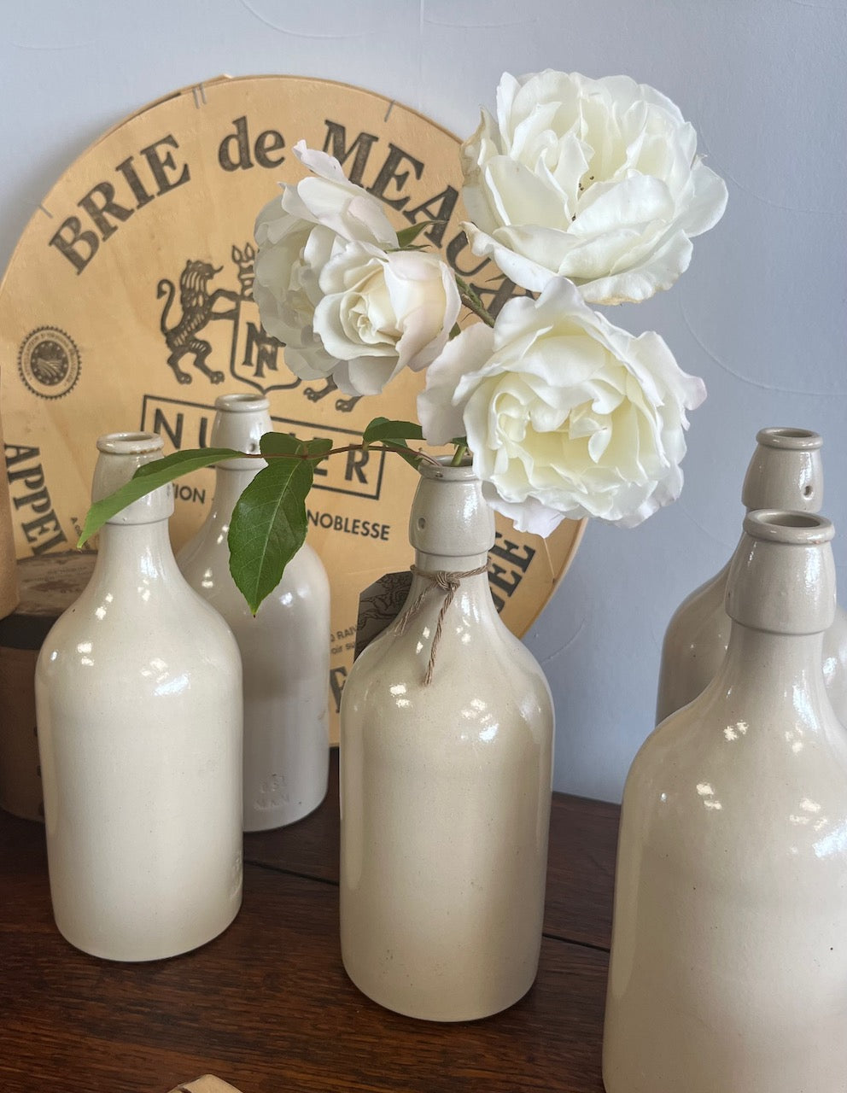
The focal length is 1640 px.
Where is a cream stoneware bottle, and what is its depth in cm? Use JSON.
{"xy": [446, 784], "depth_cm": 65.5}
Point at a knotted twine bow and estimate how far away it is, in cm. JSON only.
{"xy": [443, 586], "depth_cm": 65.1}
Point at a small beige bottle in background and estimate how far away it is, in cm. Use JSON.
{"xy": [269, 637], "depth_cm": 79.3}
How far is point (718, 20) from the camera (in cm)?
76.8
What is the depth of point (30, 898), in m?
0.76
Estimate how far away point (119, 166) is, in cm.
84.0
